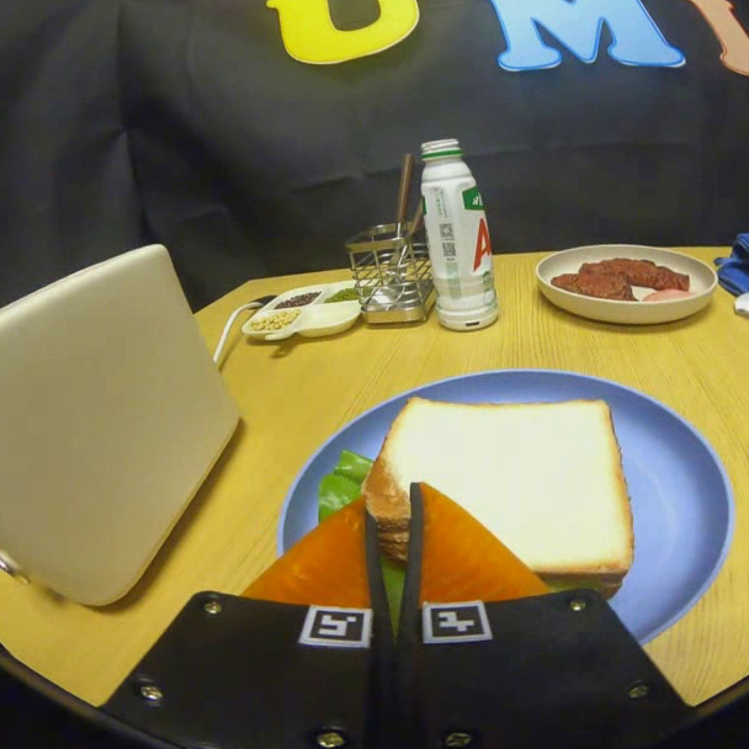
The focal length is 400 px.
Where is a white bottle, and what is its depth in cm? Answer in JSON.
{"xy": [458, 238], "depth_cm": 36.5}
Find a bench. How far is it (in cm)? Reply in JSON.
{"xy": [739, 370], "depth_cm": 24.0}
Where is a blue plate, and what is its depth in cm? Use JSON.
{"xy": [684, 487], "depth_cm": 14.9}
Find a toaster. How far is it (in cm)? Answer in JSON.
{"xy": [68, 437], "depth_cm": 13.9}
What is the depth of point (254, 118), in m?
0.685
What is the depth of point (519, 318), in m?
0.416
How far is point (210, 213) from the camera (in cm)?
81.3
